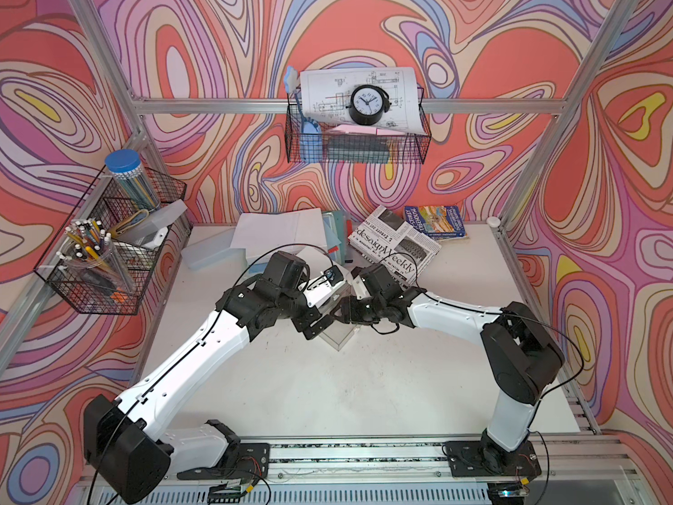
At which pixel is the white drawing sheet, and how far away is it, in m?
(325, 93), 0.853 m
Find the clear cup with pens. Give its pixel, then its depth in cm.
(88, 247), 57.4 cm
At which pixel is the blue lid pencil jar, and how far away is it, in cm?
(124, 164), 70.3 cm
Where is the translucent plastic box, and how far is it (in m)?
(207, 246), 1.161 m
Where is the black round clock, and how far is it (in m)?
(368, 103), 0.812 m
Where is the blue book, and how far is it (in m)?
(443, 222), 1.165 m
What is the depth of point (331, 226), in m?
1.167
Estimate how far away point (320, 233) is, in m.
1.102
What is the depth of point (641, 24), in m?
0.715
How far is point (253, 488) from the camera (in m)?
0.717
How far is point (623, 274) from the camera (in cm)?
74.8
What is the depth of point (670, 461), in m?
0.658
